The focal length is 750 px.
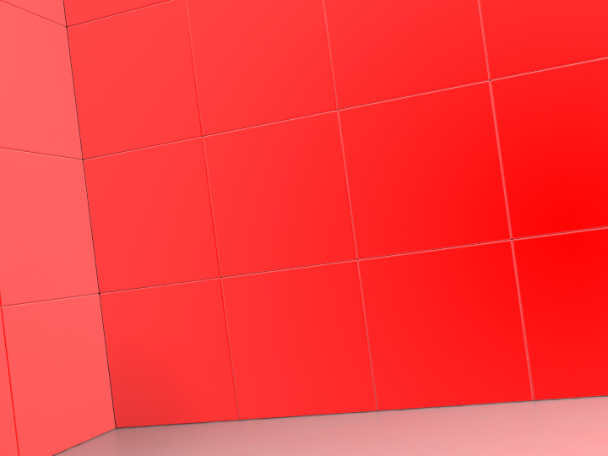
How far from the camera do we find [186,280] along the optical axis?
8.76 ft

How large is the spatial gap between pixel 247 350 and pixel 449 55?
1.19m

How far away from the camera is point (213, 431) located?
2.48m

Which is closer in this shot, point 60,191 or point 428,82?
point 428,82

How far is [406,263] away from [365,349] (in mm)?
317

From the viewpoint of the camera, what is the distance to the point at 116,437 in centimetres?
261

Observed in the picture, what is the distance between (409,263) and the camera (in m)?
2.40

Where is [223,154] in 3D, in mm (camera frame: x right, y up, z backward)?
(-279, 256, -2623)

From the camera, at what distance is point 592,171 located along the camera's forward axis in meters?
2.21

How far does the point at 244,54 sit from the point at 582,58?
1.11 metres

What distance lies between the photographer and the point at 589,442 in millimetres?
1743

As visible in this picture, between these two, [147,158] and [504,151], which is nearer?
[504,151]

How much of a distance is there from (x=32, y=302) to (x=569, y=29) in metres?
1.89

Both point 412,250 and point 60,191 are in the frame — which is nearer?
point 412,250

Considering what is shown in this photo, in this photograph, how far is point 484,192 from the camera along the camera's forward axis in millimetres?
2317

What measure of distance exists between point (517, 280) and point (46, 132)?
1.67 metres

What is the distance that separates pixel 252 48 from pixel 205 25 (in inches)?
8.0

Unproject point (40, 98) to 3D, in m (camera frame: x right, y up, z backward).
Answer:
(-0.91, 0.45, -2.64)

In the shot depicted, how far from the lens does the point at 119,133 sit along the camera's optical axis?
2.76m

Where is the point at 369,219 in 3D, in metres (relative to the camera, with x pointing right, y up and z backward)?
(0.21, 0.03, -2.44)

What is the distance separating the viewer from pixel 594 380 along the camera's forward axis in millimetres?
2202

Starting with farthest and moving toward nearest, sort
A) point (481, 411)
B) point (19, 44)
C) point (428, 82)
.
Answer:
1. point (19, 44)
2. point (428, 82)
3. point (481, 411)

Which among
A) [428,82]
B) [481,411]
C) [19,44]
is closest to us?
[481,411]
